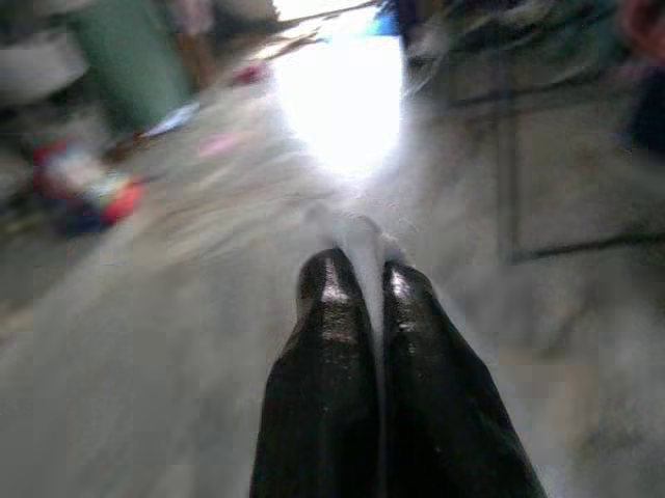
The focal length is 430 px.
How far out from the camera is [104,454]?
0.785 metres

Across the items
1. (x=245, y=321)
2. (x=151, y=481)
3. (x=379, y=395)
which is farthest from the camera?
(x=245, y=321)

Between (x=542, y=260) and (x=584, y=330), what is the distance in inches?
6.55

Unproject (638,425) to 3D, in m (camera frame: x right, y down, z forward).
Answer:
(0.459, 0.272, 0.647)

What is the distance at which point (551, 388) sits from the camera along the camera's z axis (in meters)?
0.722

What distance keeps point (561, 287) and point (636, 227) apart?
235 millimetres

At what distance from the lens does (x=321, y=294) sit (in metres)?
0.076

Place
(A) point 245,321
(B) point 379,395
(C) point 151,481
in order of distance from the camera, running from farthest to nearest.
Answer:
1. (A) point 245,321
2. (C) point 151,481
3. (B) point 379,395

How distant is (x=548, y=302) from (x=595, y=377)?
0.506ft

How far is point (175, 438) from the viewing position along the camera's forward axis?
0.781m

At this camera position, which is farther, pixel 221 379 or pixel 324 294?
pixel 221 379

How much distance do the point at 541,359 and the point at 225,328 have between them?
634 mm

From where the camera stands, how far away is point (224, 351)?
2.891ft

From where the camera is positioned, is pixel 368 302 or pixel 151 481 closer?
pixel 368 302

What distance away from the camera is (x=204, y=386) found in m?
0.835

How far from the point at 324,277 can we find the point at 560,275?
2.941 ft

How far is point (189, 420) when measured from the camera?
0.796 m

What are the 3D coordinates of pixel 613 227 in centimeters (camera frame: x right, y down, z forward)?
(59.2, -4.5, 90.7)

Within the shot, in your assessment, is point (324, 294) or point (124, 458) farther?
point (124, 458)

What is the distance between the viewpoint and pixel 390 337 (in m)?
0.066

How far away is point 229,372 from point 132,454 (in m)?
0.221

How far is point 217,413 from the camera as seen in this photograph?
79.4cm

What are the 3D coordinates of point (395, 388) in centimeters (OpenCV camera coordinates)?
(0.8, 2.0, 6.1)
